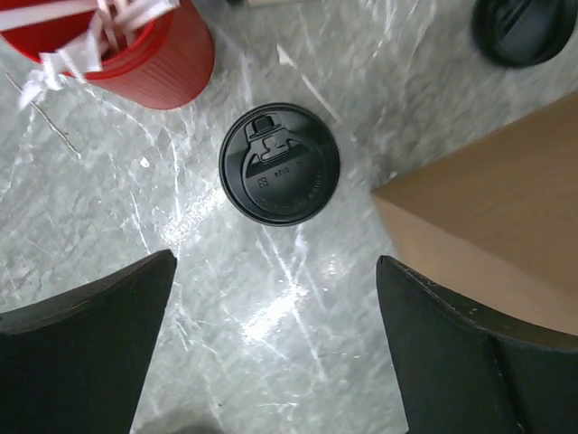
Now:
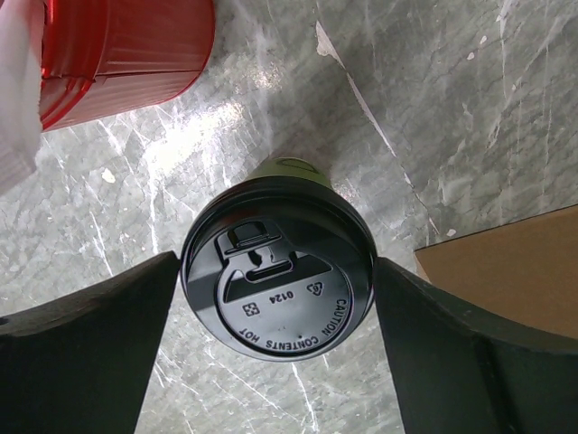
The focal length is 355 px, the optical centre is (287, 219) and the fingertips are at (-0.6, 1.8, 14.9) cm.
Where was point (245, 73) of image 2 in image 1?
[235, 80]
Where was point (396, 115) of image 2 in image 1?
[337, 95]
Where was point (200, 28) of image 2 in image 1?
[207, 51]
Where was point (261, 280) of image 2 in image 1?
[269, 162]
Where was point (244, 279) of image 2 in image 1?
[259, 162]
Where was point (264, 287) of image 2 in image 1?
[271, 166]
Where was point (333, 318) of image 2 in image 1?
[314, 186]
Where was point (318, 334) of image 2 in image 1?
[305, 197]
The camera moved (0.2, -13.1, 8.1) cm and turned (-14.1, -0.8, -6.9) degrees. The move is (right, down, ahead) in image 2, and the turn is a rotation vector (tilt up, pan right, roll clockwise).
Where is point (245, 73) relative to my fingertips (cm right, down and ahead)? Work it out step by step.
In image 1: (235, 80)
Lens distortion: small
Without the rotation = (235, 80) rotated by (14.1, 0.8, 6.9) degrees = (258, -40)
Disparity in y = -40 − 73 = -113 px
Pixels from centre = -40 − 219 = -259 px
Depth = (focal length × move down − pixels from centre × move ahead) / disparity = (355 × (-13.1) − (-259) × 8.1) / (-113) = (-4650.5 − (-2097.9)) / (-113) = -2552.6 / (-113) = 22.6 cm
Right of the camera = (x − centre x) × depth / focal length = (245 − 287) × 22.6 / 355 = -2.7 cm
Down from the camera = (y − centre y) × depth / focal length = (73 − 219) × 22.6 / 355 = -9.3 cm
From the fingertips = (right, down, depth) − fingertips = (-2.7, -9.3, 22.6) − (-0.6, 1.8, 14.9) = (-2.1, -11.1, 7.7) cm
Between the fingers? no
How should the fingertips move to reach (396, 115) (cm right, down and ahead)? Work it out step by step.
In image 1: (337, 95)
Lens distortion: small
Without the rotation = (337, 95) rotated by (14.1, 0.8, 6.9) degrees = (371, -6)
Disparity in y = -6 − 115 = -121 px
Pixels from centre = -6 − 219 = -225 px
Depth = (focal length × move down − pixels from centre × move ahead) / disparity = (355 × (-13.1) − (-225) × 8.1) / (-121) = (-4650.5 − (-1822.5)) / (-121) = -2828 / (-121) = 23.4 cm
Right of the camera = (x − centre x) × depth / focal length = (396 − 287) × 23.4 / 355 = 7.2 cm
Down from the camera = (y − centre y) × depth / focal length = (115 − 219) × 23.4 / 355 = -6.9 cm
From the fingertips = (right, down, depth) − fingertips = (7.2, -6.9, 23.4) − (-0.6, 1.8, 14.9) = (7.8, -8.7, 8.5) cm
Between the fingers? no
